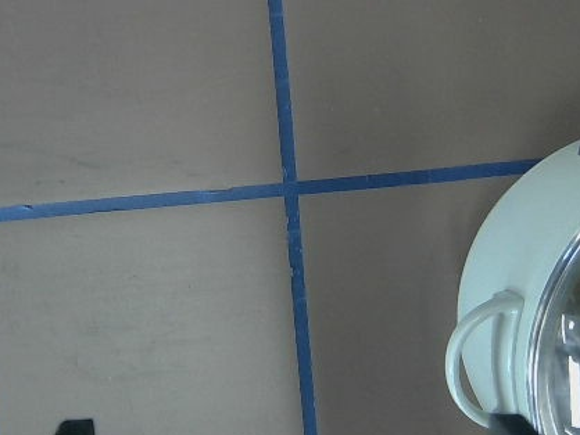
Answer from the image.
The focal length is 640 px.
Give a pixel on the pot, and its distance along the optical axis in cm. (512, 284), 36.6 cm
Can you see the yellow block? No
